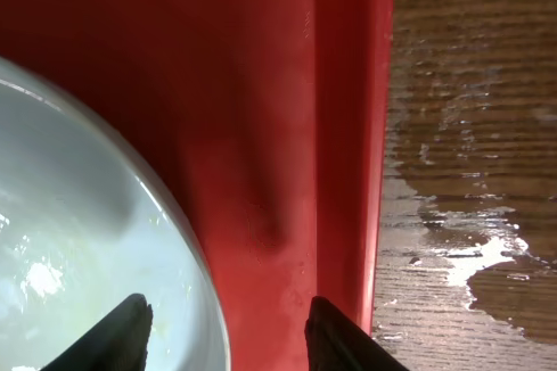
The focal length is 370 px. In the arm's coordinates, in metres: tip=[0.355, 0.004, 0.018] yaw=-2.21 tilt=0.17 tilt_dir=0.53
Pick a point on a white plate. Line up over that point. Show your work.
White plate: at (25, 221)
Going straight down, the gripper lands at: (238, 258)
Error right in the image ≈ -0.069 m
Error up in the image ≈ 0.009 m
Image right, in the arm's axes = (cos(yaw), sin(yaw)) = (cos(-2.21), sin(-2.21)) = (-0.597, -0.803)
Image up, in the arm's axes = (-sin(yaw), cos(yaw)) = (0.803, -0.597)
Move = error right × image right + error up × image up = -0.069 × (-0.597, -0.803) + 0.009 × (0.803, -0.597) = (0.048, 0.050) m
New position = tip + move = (0.355, 0.004) + (0.048, 0.050) = (0.403, 0.054) m
Length of the move = √(0.048² + 0.050²) = 0.069 m
Lined up before the move (within 0.02 m)? 0.069 ≥ 0.02, so no
